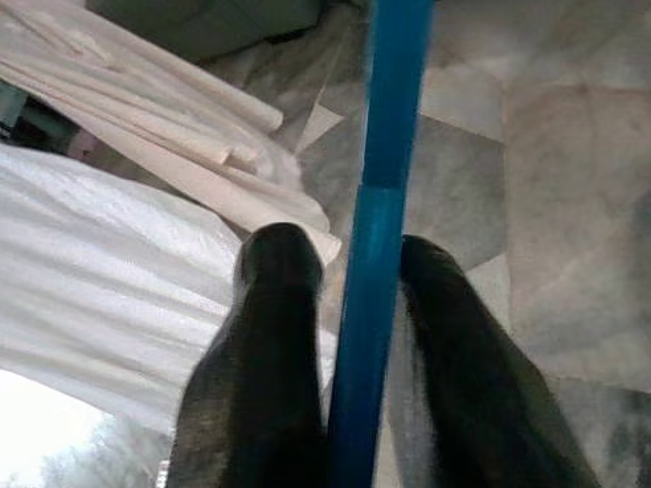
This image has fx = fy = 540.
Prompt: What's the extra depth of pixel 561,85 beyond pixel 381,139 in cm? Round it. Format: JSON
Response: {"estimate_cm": 82}

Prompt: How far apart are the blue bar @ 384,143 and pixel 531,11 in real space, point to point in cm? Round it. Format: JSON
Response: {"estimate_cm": 104}

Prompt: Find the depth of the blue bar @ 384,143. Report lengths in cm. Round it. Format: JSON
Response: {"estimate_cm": 7}

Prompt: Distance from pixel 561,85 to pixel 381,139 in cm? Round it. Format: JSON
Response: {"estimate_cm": 94}

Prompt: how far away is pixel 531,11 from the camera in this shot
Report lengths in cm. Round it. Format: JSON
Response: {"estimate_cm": 96}

